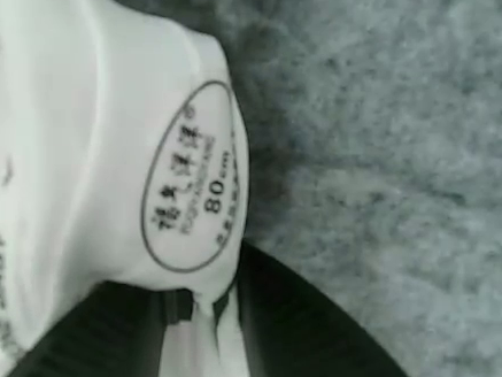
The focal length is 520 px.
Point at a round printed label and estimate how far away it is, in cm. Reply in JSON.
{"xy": [191, 177], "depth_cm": 9.5}
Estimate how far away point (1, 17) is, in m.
0.086
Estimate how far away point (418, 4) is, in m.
0.088
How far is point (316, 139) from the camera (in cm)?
10.0
